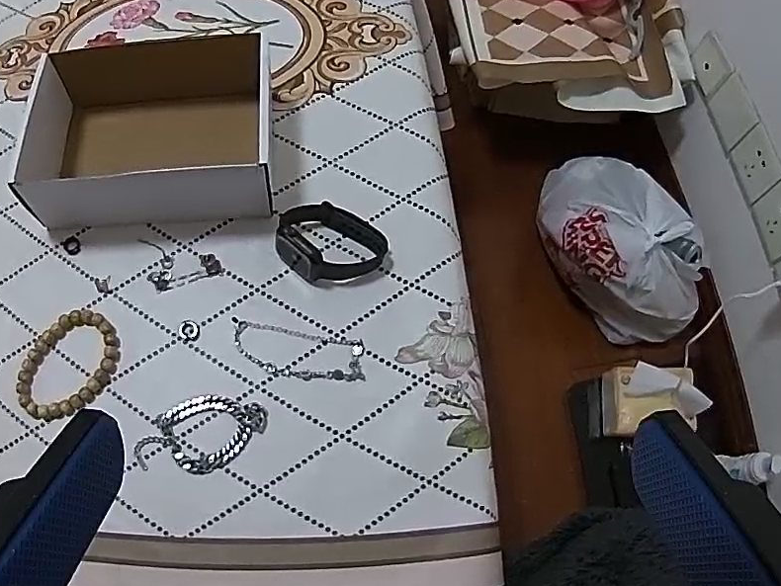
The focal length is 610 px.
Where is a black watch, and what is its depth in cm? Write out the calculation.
Position in the image: (296, 249)
Opposite edges: (276, 243), (387, 240)
Span in the image = √((387 - 276)² + (243 - 240)²) = 111 px
Physical span ≈ 7.6 cm
Depth = focal length × physical span / span in the image = 610 × 7.6 / 111 = 41.8 cm
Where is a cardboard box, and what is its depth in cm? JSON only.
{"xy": [159, 128], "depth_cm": 46.0}
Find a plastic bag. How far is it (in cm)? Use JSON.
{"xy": [615, 235], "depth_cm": 75.3}
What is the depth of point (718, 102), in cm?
79.2
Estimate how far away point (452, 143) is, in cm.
101.7
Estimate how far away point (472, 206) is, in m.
0.964
